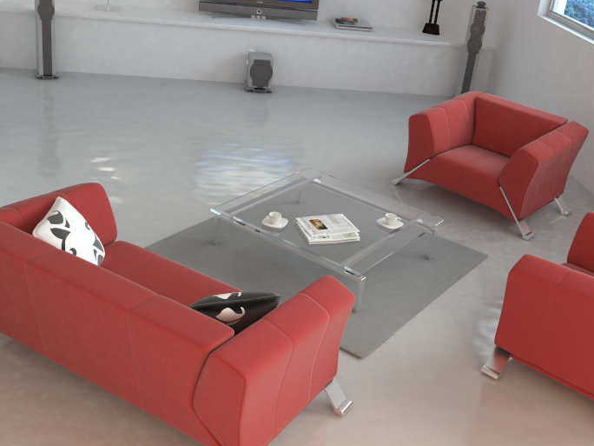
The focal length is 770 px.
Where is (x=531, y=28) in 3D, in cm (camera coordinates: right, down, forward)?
(248, -206, 801)

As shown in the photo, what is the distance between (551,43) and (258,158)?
3251 millimetres

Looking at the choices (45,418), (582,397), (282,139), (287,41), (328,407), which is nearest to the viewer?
(45,418)

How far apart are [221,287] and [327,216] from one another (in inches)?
50.1

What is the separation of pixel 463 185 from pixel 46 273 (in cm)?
359

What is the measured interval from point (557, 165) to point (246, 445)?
381 cm

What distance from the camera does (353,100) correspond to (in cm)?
855

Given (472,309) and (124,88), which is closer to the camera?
(472,309)

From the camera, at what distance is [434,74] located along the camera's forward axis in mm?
8969

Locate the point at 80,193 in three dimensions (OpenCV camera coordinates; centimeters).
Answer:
(-116, -16, 417)

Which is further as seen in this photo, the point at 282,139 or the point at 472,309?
the point at 282,139

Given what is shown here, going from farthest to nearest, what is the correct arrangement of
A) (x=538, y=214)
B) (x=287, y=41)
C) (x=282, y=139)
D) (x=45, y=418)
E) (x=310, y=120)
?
1. (x=287, y=41)
2. (x=310, y=120)
3. (x=282, y=139)
4. (x=538, y=214)
5. (x=45, y=418)

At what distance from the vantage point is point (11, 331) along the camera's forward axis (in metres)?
3.79

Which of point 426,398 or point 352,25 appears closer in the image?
point 426,398

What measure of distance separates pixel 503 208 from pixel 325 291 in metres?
2.76

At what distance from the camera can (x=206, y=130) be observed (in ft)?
23.6

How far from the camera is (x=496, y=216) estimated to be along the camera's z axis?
6.13m

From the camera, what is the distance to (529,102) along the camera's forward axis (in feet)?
26.3

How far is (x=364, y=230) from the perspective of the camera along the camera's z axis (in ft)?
16.4

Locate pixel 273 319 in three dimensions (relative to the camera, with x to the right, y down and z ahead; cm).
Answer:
(-9, 40, 322)

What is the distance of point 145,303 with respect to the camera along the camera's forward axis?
10.4 feet

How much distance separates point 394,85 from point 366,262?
480 centimetres

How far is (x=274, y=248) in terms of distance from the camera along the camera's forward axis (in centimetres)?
525
